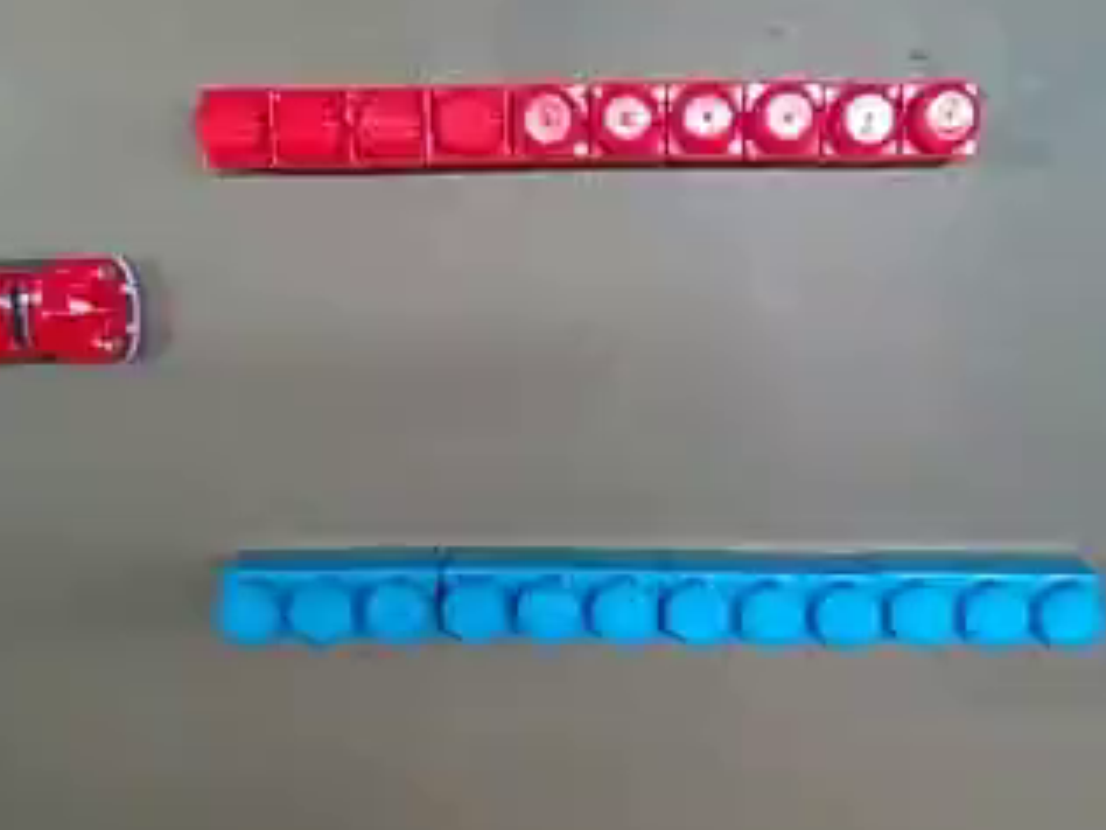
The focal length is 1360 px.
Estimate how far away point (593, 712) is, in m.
0.633
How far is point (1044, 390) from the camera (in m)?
0.598
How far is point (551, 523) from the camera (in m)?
0.613
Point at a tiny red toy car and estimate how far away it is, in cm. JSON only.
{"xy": [5, 320], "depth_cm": 56.2}
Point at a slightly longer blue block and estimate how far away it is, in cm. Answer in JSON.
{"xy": [663, 607], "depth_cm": 57.1}
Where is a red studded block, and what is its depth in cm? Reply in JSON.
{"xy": [589, 124], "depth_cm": 52.8}
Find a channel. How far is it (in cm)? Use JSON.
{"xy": [631, 351], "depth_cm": 59.6}
